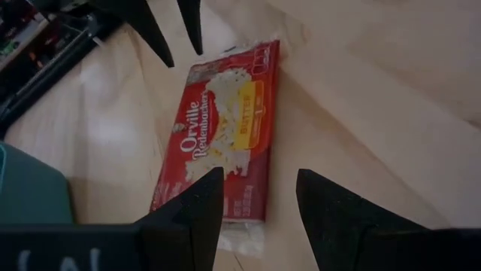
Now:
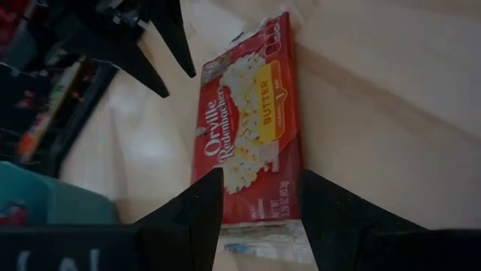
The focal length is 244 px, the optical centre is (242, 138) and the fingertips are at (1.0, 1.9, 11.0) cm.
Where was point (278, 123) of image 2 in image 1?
[253, 134]
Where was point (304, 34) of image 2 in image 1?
[289, 63]
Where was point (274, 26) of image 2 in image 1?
[265, 50]
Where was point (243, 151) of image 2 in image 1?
[217, 153]
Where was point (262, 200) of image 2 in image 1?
[228, 199]
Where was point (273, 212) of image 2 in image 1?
[235, 211]
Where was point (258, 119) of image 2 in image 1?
[235, 127]
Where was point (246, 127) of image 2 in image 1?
[224, 132]
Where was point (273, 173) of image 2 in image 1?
[241, 177]
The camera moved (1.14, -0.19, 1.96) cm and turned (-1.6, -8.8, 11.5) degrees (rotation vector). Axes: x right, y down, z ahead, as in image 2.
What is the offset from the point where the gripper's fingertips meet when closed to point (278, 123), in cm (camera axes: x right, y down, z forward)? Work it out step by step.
In image 1: (253, 134)
Lens distortion: small
Without the rotation = (253, 134) rotated by (1.6, 8.8, -11.5) degrees = (289, 121)
Parallax in x = 289 - 278 = 11 px
Pixels from centre = 289 - 242 = 47 px
Depth = (focal length · move right - pixels from centre · move ahead) / parallax = (244 · 1.14 - 47 · 1.96) / 11 = (278.16 - 92.12) / 11 = 186.04 / 11 = 16.9 cm
Right of the camera = (x - centre x) · depth / focal length = (278 - 242) · 16.9 / 244 = 2.5 cm
Down from the camera = (y - centre y) · depth / focal length = (123 - 138) · 16.9 / 244 = -1.0 cm
Offset = (right, down, depth) - fingertips = (2.5, -1.0, 16.9) - (1.0, 1.9, 11.0) = (1.5, -2.9, 5.9) cm
Between the fingers? no
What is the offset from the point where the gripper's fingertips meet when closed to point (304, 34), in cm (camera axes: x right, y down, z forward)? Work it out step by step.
In image 1: (289, 63)
Lens distortion: small
Without the rotation = (289, 63) rotated by (1.6, 8.8, -11.5) degrees = (312, 40)
Parallax in x = 312 - 304 = 8 px, too small to triangulate
Estimated depth ≈ 19.5 cm
Right of the camera = (x - centre x) · depth / focal length = (304 - 242) · 19.5 / 244 = 5.0 cm
Down from the camera = (y - centre y) · depth / focal length = (34 - 138) · 19.5 / 244 = -8.3 cm
Offset = (right, down, depth) - fingertips = (5.0, -8.3, 19.5) - (1.0, 1.9, 11.0) = (4.0, -10.2, 8.5) cm
Between the fingers? no
